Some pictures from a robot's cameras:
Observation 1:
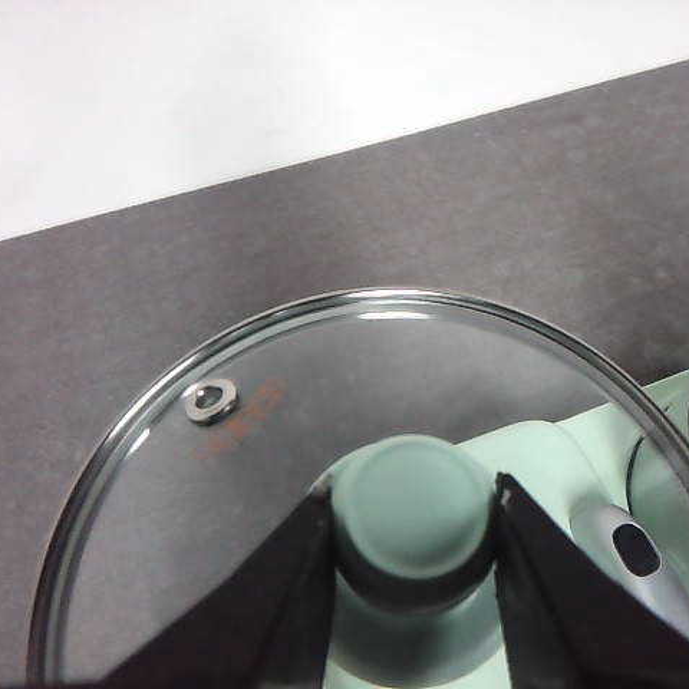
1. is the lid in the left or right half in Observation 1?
left
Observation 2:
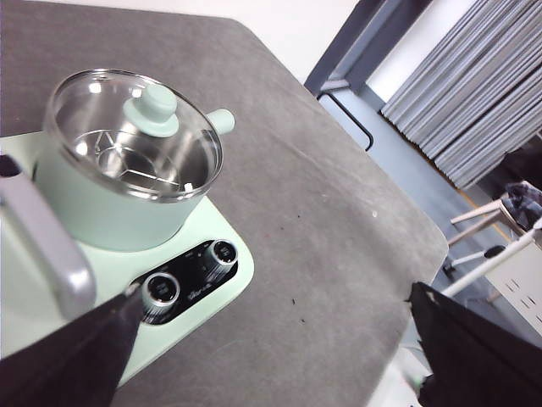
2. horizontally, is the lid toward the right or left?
left
